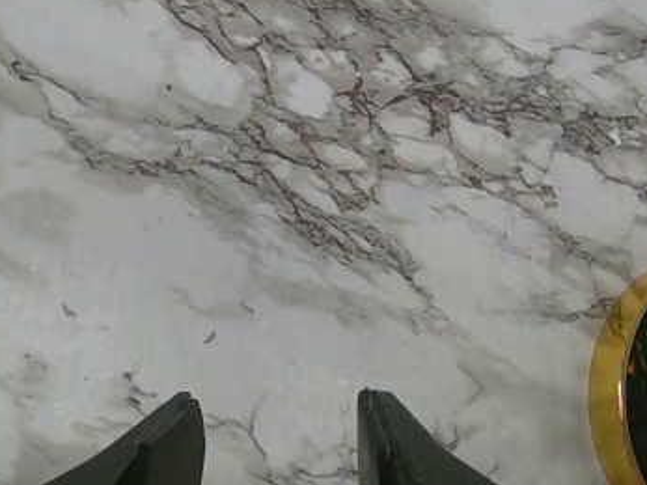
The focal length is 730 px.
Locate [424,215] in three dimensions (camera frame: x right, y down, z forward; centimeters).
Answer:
(4.6, -1.2, 33.9)

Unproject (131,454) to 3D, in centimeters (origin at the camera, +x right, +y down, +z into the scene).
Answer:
(-2.8, 3.1, 10.4)

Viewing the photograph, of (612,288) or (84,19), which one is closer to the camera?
(84,19)

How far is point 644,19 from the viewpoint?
416 mm

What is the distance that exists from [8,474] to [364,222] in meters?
0.176

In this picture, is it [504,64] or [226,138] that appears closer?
[226,138]

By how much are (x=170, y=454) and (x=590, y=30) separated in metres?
0.362

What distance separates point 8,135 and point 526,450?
0.259 m

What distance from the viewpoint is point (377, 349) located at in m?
0.316

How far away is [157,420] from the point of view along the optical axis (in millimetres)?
119

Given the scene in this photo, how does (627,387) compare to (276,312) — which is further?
(627,387)

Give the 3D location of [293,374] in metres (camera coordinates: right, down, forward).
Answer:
(-0.012, 0.055, 0.300)

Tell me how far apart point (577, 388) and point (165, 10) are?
254mm

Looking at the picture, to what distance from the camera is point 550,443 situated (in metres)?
0.337

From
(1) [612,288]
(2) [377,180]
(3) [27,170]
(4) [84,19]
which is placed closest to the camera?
(3) [27,170]

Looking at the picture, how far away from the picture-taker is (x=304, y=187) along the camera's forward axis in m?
0.320

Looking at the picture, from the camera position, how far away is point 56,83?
29.2cm

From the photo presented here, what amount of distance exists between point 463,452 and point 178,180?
0.561 feet

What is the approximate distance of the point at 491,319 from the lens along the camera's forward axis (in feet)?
1.114

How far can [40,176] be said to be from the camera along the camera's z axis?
282 millimetres

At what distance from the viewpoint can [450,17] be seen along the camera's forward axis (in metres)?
0.368

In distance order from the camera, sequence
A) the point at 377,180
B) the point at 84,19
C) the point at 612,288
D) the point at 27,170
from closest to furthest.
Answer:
the point at 27,170
the point at 84,19
the point at 377,180
the point at 612,288

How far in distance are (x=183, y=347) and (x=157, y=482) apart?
0.622ft
